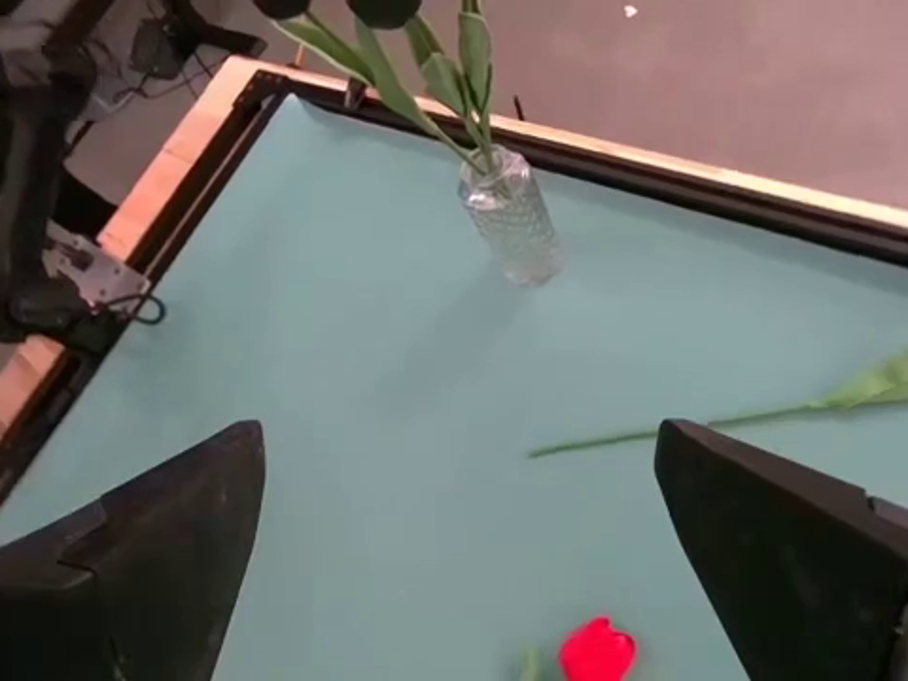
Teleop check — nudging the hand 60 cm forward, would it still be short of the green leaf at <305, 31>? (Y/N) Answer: N
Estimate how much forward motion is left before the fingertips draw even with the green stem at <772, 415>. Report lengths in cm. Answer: 27.0 cm
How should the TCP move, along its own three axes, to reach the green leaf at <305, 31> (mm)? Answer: left 73 mm / up 98 mm / forward 280 mm
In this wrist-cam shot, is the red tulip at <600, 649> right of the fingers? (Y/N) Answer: Y
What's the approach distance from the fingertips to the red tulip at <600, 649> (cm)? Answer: 19.2 cm
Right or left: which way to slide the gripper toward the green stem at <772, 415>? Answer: right
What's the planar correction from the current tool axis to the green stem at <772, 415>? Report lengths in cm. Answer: right 22.7 cm / down 13.5 cm
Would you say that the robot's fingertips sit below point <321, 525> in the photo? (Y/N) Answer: N
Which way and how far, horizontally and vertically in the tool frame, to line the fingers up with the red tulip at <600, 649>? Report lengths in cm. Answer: right 10.3 cm / down 25.8 cm
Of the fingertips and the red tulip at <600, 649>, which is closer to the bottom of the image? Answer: the red tulip at <600, 649>
